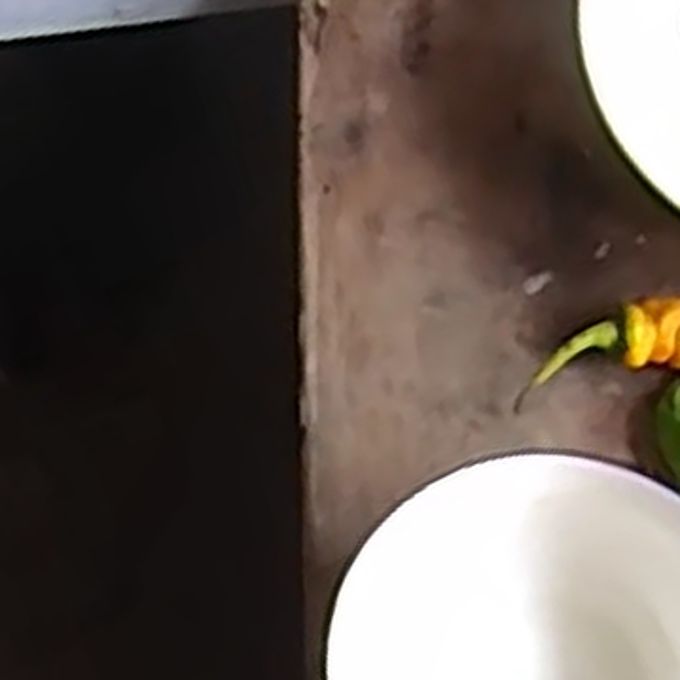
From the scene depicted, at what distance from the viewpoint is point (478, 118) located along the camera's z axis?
0.665 metres

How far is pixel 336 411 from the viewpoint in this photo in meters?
0.623

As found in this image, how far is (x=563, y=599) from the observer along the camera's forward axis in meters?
0.544

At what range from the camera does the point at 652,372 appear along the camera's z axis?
602mm

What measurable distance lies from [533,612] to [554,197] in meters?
0.195

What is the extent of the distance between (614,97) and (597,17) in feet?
0.120

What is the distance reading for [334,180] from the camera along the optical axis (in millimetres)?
671

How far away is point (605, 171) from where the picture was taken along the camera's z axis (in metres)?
0.640

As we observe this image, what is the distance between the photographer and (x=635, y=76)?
0.606m

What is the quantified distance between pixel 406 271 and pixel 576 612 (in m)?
0.180

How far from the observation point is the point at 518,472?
0.504 m

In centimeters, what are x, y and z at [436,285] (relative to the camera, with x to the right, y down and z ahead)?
(4.3, -2.4, 63.6)

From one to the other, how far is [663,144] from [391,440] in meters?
0.166

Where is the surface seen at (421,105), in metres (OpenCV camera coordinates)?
(0.038, -0.107, 0.677)

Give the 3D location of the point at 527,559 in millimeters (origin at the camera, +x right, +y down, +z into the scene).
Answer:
(73, 85, 548)

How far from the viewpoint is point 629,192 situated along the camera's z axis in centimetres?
63.4
